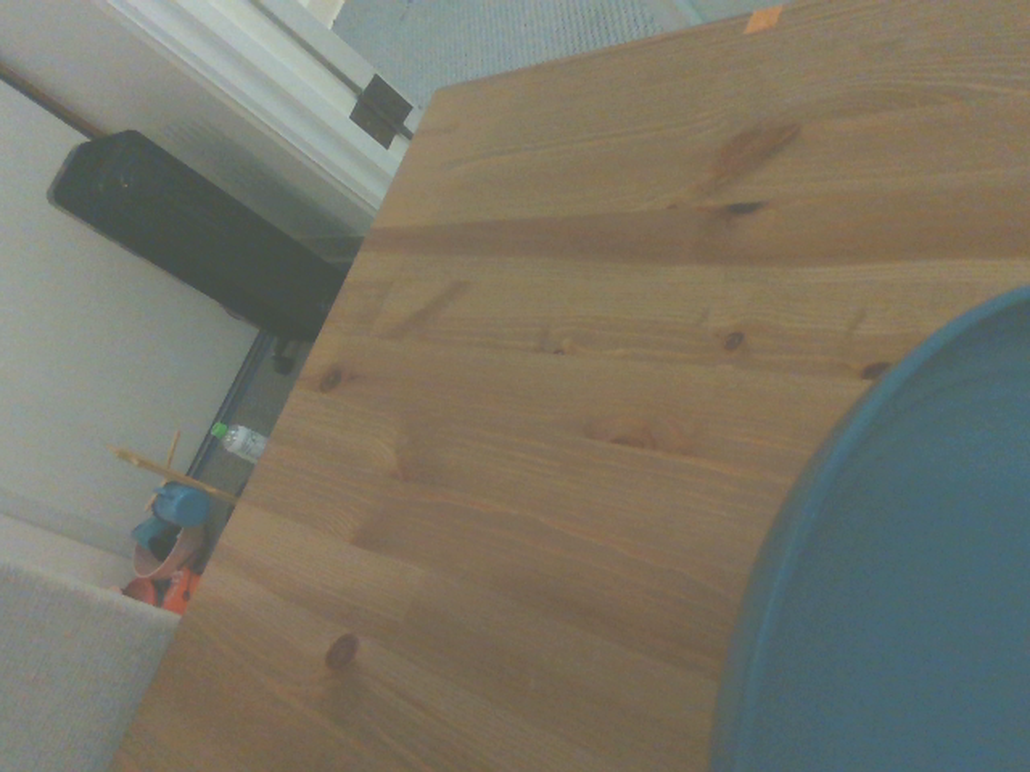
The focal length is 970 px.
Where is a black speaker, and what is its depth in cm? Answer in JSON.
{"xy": [119, 184], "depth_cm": 202.5}
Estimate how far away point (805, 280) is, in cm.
46.0
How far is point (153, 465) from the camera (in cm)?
218.9
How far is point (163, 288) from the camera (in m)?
2.497
